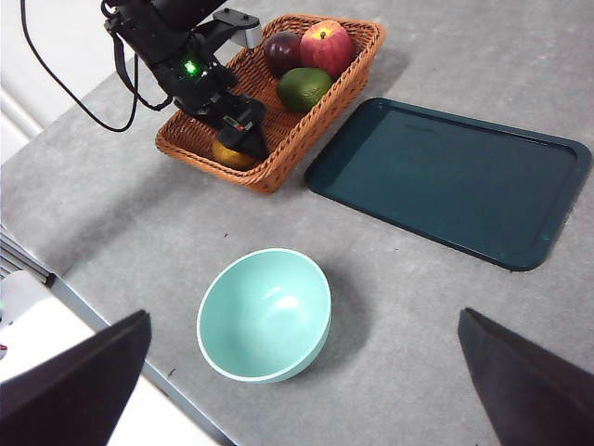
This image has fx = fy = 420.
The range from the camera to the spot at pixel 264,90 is 61.1 centimeters.
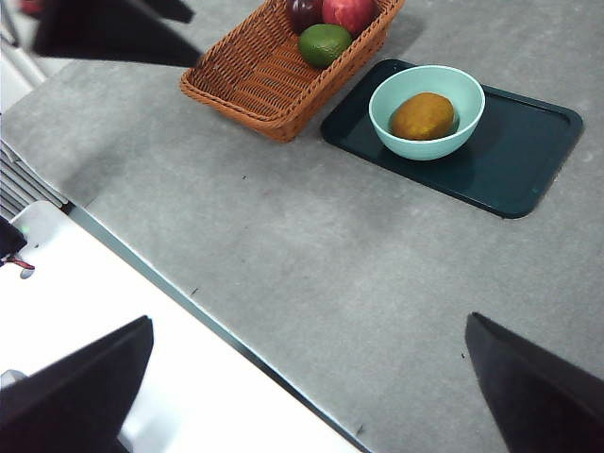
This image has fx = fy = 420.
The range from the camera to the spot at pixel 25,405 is 7.6 centimeters.
